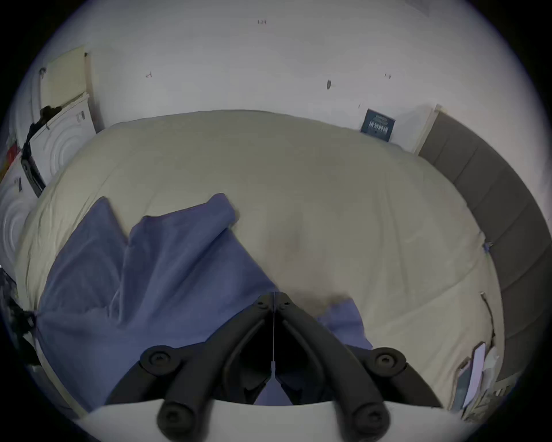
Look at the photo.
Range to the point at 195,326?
Relative to the camera, the point at 195,326 sits at a depth of 0.128 m.
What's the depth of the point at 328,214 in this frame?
From the lens, the point at 328,214 is about 0.242 m away.
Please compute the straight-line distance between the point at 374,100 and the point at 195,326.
Between the point at 374,100 and the point at 195,326, the distance is 0.974 m.
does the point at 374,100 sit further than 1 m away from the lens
nope
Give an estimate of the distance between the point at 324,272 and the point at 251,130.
Taking depth into account, the point at 324,272 and the point at 251,130 are 0.469 m apart.
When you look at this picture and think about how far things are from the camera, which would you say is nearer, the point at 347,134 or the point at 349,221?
Weighing the point at 347,134 against the point at 349,221 for camera distance, the nearer is the point at 349,221.
